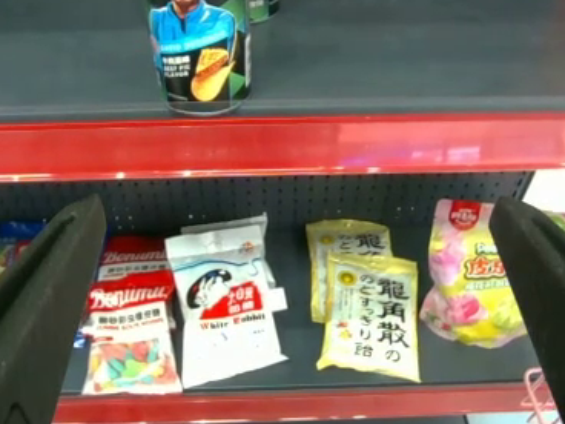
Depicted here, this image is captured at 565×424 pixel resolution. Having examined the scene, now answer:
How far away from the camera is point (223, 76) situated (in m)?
0.33

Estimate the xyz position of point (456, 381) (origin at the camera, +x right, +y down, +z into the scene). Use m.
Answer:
(0.231, 0.227, 0.679)

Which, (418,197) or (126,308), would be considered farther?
(418,197)

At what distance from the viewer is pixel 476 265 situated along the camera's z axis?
2.141 feet

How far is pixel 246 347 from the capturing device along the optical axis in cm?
67.3

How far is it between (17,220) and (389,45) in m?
0.67

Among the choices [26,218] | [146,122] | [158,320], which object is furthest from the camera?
[26,218]

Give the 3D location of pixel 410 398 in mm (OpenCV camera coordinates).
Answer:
(169, 248, 670)

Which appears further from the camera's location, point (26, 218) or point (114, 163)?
point (26, 218)

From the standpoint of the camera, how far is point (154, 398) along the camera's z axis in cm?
64.1

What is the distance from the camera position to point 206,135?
0.35 meters

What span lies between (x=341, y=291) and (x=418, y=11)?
397mm

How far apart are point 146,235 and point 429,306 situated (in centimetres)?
46.1

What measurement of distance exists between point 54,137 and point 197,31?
12.5 centimetres

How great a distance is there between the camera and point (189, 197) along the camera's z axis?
0.81m

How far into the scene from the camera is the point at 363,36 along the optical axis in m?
0.45

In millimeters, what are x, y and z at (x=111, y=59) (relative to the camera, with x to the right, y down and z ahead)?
(-141, -125, 410)

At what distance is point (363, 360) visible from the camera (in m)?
0.67

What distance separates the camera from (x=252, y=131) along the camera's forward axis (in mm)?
348

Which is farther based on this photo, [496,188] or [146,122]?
[496,188]

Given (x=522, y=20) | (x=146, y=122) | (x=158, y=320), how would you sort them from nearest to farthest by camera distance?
(x=146, y=122)
(x=522, y=20)
(x=158, y=320)

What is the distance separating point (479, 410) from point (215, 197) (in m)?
0.49

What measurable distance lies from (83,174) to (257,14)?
21.7cm
